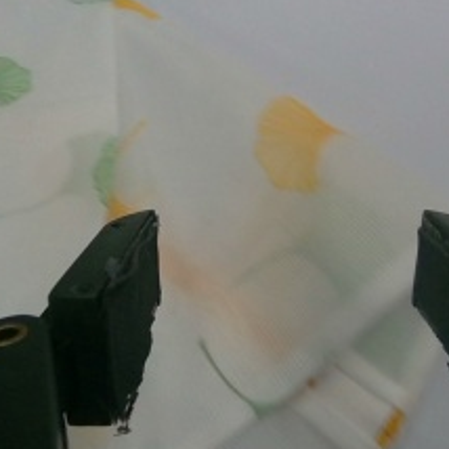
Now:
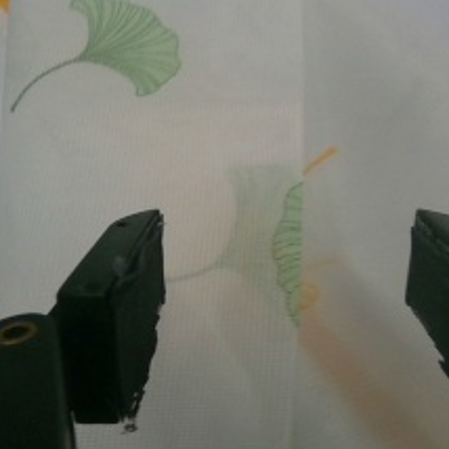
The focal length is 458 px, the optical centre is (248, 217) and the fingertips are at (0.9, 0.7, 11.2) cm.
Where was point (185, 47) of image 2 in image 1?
[35, 76]
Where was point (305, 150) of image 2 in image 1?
[120, 120]
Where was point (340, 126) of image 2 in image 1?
[145, 103]
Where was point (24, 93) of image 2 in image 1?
out of view
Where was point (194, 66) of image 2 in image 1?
[40, 85]
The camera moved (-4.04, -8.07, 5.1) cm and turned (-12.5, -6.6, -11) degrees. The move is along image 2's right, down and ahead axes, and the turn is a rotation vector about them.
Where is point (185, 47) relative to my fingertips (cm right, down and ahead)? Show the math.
In image 1: (35, 76)
Lens distortion: small
Corrected for the turn = (35, 76) rotated by (12.5, 6.6, 11) degrees = (119, -71)
Shift in y = -71 − 47 = -118 px
Pixels from centre = -71 − 217 = -288 px
Depth = (focal length × move down − pixels from centre × move ahead) ÷ shift = (458 × (-8.07) − (-288) × 5.1) ÷ (-118) = (-3696.06 − (-1468.8)) ÷ (-118) = -2227.26 ÷ (-118) = 18.9 cm
Right of the camera = (x − centre x) × depth ÷ focal length = (185 − 248) × 18.9 ÷ 458 = -2.6 cm
Down from the camera = (y − centre y) × depth ÷ focal length = (47 − 217) × 18.9 ÷ 458 = -7.0 cm
Offset = (right, down, depth) − fingertips = (-2.6, -7.0, 18.9) − (0.9, 0.7, 11.2) = (-3.5, -7.7, 7.7) cm
Between the fingers? no
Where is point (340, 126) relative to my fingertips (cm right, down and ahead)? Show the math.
In image 1: (145, 103)
Lens distortion: small
Corrected for the turn = (145, 103) rotated by (12.5, 6.6, 11) degrees = (228, -22)
Shift in y = -22 − 126 = -148 px
Pixels from centre = -22 − 217 = -239 px
Depth = (focal length × move down − pixels from centre × move ahead) ÷ shift = (458 × (-8.07) − (-239) × 5.1) ÷ (-148) = (-3696.06 − (-1218.9)) ÷ (-148) = -2477.16 ÷ (-148) = 16.7 cm
Right of the camera = (x − centre x) × depth ÷ focal length = (340 − 248) × 16.7 ÷ 458 = 3.4 cm
Down from the camera = (y − centre y) × depth ÷ focal length = (126 − 217) × 16.7 ÷ 458 = -3.3 cm
Offset = (right, down, depth) − fingertips = (3.4, -3.3, 16.7) − (0.9, 0.7, 11.2) = (2.5, -4.0, 5.5) cm
Between the fingers? no
